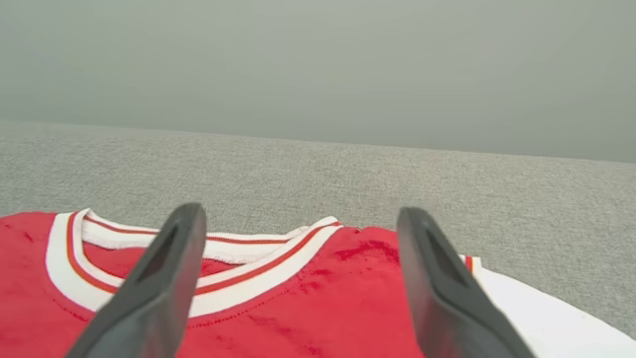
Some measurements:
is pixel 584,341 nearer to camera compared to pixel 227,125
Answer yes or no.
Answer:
yes
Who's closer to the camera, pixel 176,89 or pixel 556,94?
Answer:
pixel 556,94
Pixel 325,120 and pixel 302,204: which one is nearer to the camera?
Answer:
pixel 302,204
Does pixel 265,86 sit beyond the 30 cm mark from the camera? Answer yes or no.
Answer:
yes
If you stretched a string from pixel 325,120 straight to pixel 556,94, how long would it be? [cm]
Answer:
25.8
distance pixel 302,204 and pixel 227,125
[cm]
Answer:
35.7
